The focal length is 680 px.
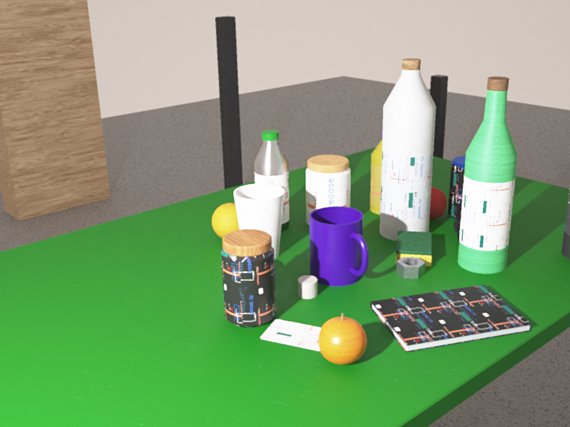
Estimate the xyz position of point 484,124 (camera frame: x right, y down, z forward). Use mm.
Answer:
(299, -134, 1019)

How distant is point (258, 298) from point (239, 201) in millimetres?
230

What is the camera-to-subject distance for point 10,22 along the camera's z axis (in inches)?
122.02

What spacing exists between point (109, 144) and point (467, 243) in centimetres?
403.6

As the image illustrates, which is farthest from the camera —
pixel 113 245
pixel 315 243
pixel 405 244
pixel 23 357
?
pixel 113 245

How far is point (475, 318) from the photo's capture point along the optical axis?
0.919 metres

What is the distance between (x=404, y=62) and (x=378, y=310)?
0.430 metres

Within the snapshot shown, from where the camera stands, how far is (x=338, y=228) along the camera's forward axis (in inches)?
39.61

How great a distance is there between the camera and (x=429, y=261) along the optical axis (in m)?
1.094

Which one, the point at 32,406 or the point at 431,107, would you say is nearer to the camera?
the point at 32,406

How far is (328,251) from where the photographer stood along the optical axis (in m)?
1.022

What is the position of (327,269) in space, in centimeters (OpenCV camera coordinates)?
(6.5, 8.5, 103.3)

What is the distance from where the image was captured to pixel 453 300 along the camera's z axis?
96.7 cm

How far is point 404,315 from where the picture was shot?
0.930 m

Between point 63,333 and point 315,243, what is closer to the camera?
point 63,333

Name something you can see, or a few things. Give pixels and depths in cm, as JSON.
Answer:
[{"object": "cup", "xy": [261, 209], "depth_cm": 108.5}, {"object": "nut", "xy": [410, 267], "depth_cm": 105.2}]

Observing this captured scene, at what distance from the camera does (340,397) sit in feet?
2.551

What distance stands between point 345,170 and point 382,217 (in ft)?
0.355
